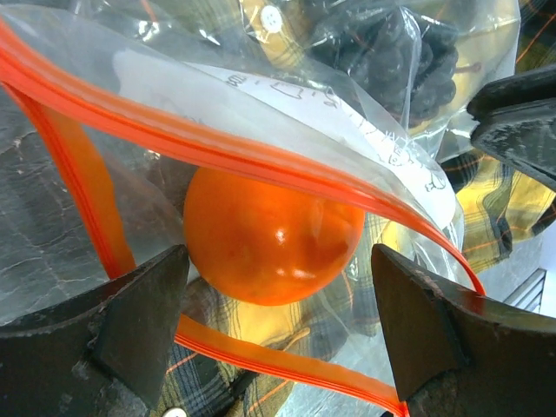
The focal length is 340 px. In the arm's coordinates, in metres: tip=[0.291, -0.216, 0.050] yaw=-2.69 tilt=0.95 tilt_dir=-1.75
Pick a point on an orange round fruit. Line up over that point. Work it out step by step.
Orange round fruit: pixel (267, 243)
Spot straight below the gripper: (277, 251)
Gap right in the picture ≈ -0.019 m
Gap up in the picture ≈ 0.011 m
Picture right, in the arm's axes = (cos(yaw), sin(yaw)) = (cos(-2.69), sin(-2.69)) = (-0.900, -0.436)
Picture up, in the arm's axes = (-sin(yaw), cos(yaw)) = (0.436, -0.900)
Move = gap right × picture right + gap up × picture up = -0.019 × (-0.900, -0.436) + 0.011 × (0.436, -0.900) = (0.022, -0.002) m
New position = tip + move = (0.291, -0.216) + (0.022, -0.002) = (0.313, -0.218) m
Distance to move = √(0.022² + (-0.002)²) = 0.022 m
Already lined up (within 0.02 m)? 0.022 ≥ 0.02, so no
